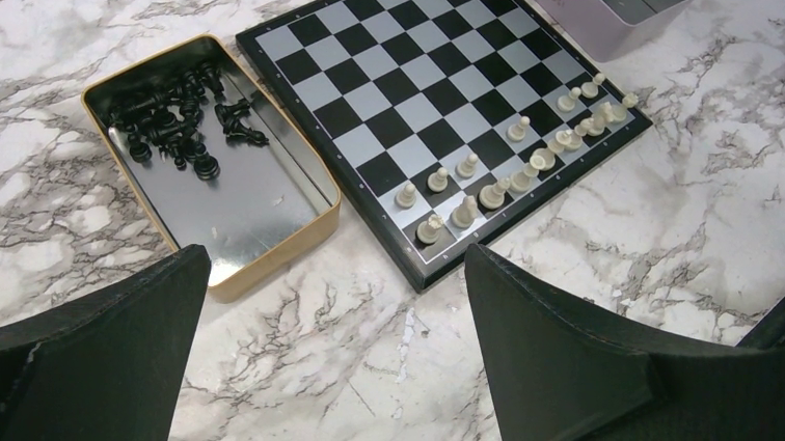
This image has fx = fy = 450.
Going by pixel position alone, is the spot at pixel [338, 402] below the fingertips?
Yes.

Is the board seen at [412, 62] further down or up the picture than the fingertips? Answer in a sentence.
In the picture, the board seen at [412, 62] appears further up.

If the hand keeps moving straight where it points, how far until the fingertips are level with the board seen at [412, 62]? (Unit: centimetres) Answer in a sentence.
For the fingertips to be even with the board seen at [412, 62], the arm must advance 28.3 centimetres.

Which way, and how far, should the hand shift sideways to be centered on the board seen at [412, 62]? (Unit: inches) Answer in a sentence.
The lateral shift required before the jaws line up with the board seen at [412, 62] is 2.4 inches right.

